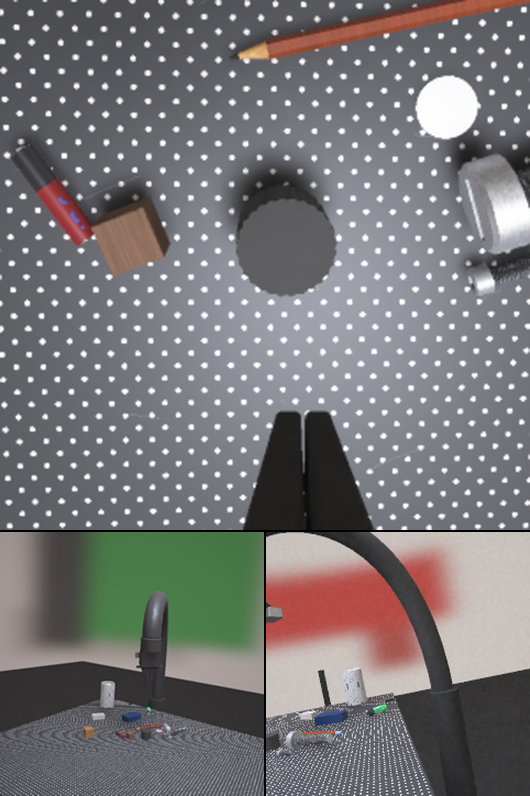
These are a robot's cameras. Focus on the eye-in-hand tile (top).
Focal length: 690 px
(1) How far to the side of the end effector does the bolt at x=500, y=274 lie in cm?
Solution: 8.9 centimetres right
(2) What would it take, sideways and vertically, for the arm to point at the pencil in cm?
Solution: 4.9 centimetres right, 6.1 centimetres up
(3) Before approaching the coin at x=446, y=106, how far must I move horizontally and vertically to be lined up in cm?
Solution: 6.5 centimetres right, 2.4 centimetres up
(4) Estimate the distance from the fingertips to the cap at x=286, y=242. Give it in cm.
Solution: Approx. 15.0 centimetres
(5) how far in front of the tool tip is the battery, along the approach
Give it in cm.
Solution: Approx. 16.5 centimetres
(6) Report the distance the coin at x=446, y=106 lies ahead of the fingertips along the gripper's heading. Give it in cm.
Solution: Approx. 18.5 centimetres
(7) how far is the pencil in front of gripper along the direction its pointing
Give it in cm.
Solution: Approx. 18.2 centimetres
